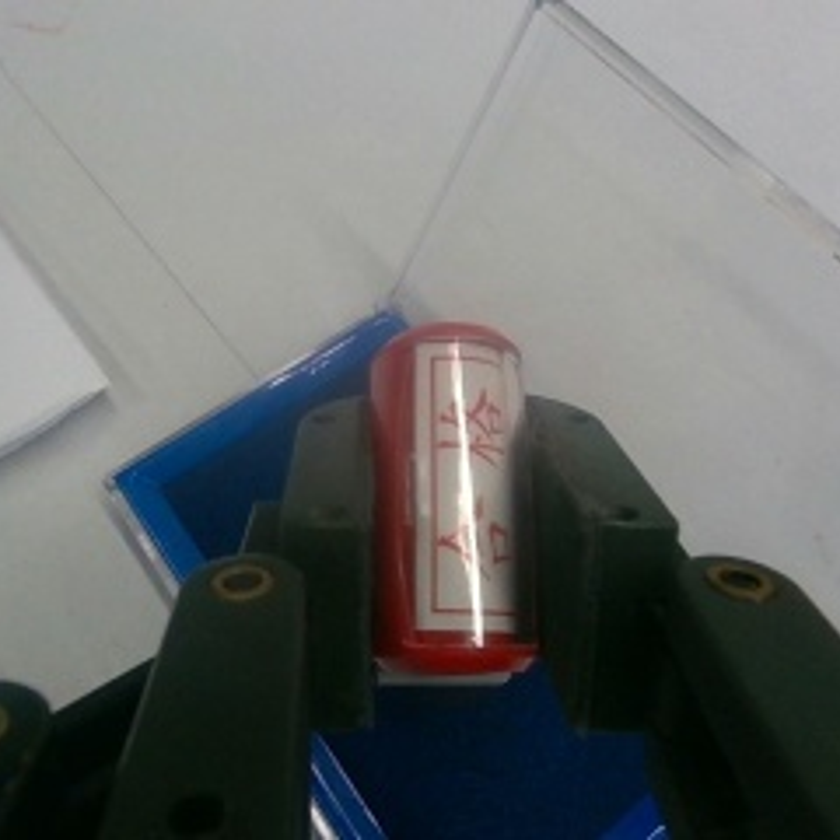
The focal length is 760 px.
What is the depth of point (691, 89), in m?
0.262
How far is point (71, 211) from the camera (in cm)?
23.3
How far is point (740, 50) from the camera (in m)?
0.271
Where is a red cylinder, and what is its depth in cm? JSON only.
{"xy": [453, 614], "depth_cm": 8.7}
